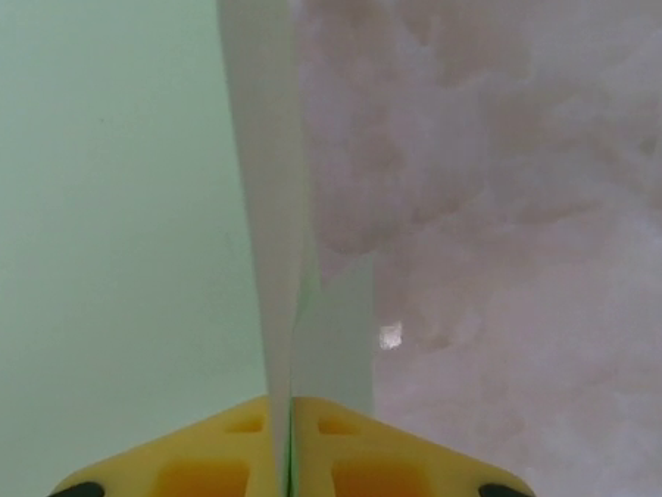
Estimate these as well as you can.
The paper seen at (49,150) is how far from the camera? 13.2 cm
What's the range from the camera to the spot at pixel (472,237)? 20.1 cm
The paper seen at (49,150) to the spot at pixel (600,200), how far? 15.7 cm
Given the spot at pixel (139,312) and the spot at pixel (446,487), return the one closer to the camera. the spot at pixel (446,487)
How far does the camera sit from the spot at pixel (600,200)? 18.1 cm
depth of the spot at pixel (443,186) 20.6 cm
